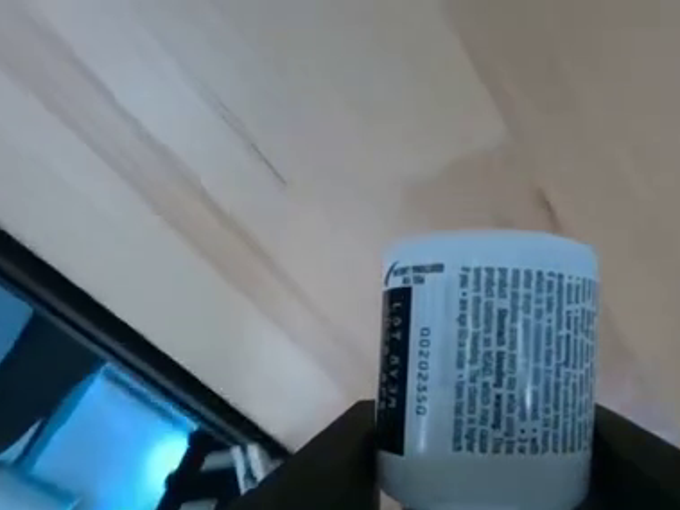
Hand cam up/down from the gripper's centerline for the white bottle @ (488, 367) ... Up
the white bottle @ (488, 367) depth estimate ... 0.075 meters
